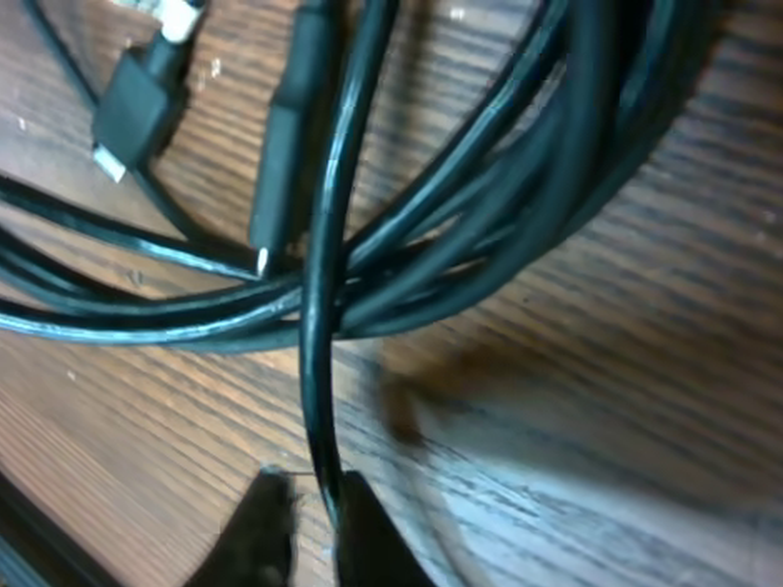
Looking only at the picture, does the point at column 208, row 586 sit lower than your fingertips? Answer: Yes
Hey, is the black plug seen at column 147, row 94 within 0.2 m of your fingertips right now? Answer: Yes
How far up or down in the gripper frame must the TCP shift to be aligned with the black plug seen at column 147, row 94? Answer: Up: 0.064 m
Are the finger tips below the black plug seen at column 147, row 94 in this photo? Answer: Yes
